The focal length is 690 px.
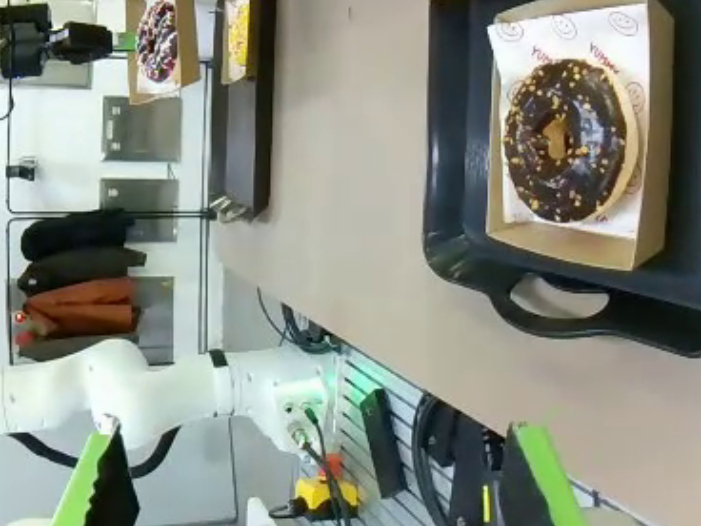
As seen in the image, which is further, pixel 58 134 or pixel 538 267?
pixel 58 134

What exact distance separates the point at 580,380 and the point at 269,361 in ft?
2.597

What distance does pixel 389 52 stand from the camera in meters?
0.637

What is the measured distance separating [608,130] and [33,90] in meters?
4.391

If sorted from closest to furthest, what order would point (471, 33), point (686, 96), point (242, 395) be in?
point (686, 96) < point (471, 33) < point (242, 395)

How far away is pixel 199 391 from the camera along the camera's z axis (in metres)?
1.077

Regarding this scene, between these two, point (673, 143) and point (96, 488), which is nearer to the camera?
point (96, 488)

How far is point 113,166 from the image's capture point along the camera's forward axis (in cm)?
430.5

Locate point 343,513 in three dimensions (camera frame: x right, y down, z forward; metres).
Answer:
(-0.007, 0.396, 1.046)

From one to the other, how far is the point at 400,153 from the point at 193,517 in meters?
4.608

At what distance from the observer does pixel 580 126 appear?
35.9 cm

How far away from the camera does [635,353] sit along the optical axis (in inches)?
14.79

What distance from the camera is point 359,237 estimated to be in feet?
2.345

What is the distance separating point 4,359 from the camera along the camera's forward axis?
420.0 centimetres

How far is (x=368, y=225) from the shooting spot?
2.261 ft

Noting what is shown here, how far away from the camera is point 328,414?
112.5 cm

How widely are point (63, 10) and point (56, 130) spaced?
31.54 inches

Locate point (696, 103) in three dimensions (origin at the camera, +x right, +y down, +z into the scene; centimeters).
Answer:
(18.1, -8.1, 32.4)

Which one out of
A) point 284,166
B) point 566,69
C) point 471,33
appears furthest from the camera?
point 284,166

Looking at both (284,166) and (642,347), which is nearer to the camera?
(642,347)

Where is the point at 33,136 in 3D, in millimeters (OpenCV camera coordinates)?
(-2029, -815, 4070)

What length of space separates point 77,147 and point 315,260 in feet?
12.614

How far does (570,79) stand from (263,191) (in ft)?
2.169
